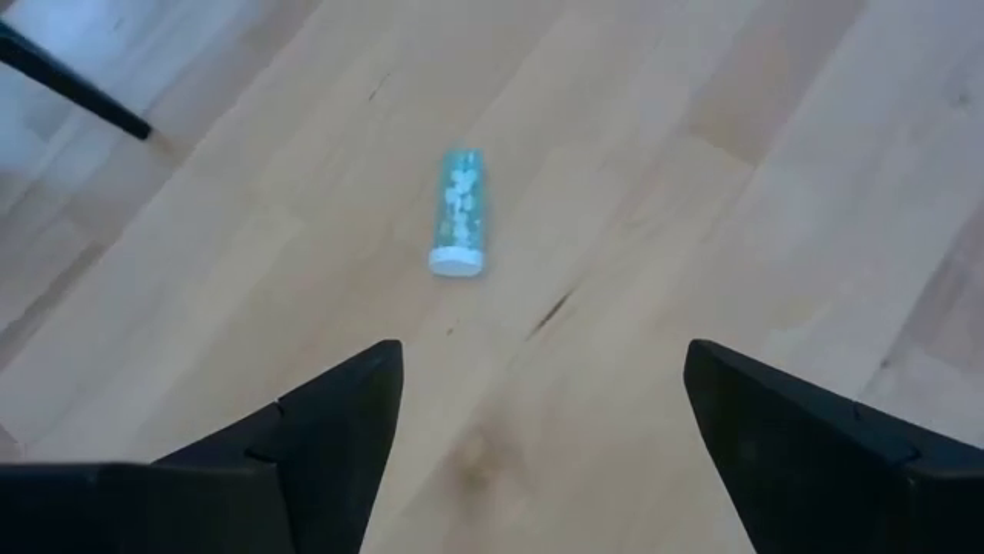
What is the current distance between the fingertips and the small bottle at (x=455, y=260)?
14.1 cm
